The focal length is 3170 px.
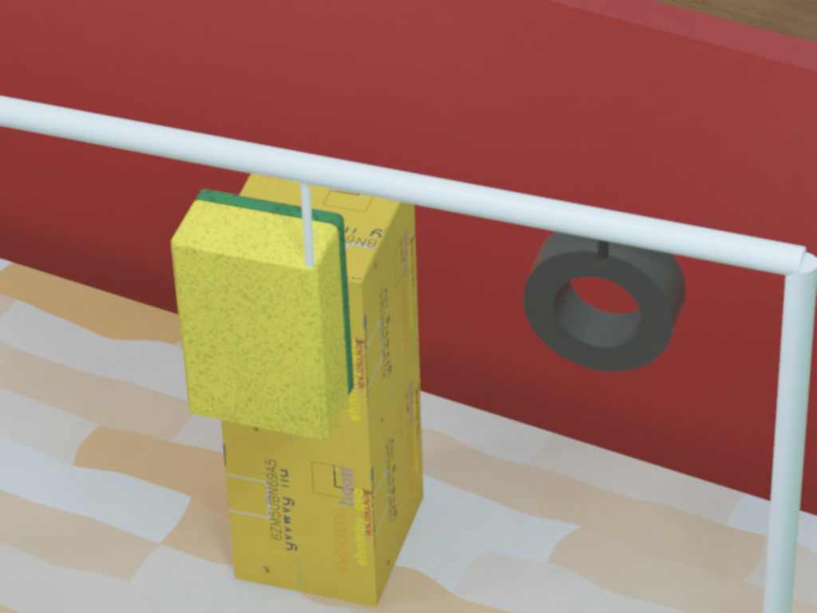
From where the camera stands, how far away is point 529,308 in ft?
3.704

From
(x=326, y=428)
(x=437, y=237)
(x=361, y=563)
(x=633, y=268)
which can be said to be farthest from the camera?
(x=437, y=237)

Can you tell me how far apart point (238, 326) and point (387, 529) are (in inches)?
9.77

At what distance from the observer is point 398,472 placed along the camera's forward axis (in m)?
1.406

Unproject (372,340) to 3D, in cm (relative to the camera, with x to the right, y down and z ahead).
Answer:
(-1.5, 1.4, 132.1)

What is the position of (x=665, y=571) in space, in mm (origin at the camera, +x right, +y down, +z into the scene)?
(116, 119, 1424)

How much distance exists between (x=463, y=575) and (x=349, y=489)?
0.087 meters

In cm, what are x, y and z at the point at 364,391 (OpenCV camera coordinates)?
(-1.9, 3.6, 132.6)

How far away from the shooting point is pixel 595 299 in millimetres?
1559

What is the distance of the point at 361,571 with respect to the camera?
1398 millimetres

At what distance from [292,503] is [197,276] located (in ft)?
0.773

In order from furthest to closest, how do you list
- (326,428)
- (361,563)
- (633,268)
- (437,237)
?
(437,237) → (361,563) → (326,428) → (633,268)

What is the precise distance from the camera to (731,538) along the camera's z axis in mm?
1438

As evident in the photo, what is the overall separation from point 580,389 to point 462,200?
1.677 feet

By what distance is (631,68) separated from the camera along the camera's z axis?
1.458 meters

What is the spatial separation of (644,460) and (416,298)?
270mm

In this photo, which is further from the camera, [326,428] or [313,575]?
[313,575]

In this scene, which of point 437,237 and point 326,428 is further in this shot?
point 437,237

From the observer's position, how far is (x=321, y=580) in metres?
1.410

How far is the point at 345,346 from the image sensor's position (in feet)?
3.951

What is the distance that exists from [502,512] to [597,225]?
0.386m

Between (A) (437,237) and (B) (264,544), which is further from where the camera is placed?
(A) (437,237)

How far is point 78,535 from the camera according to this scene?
57.12 inches
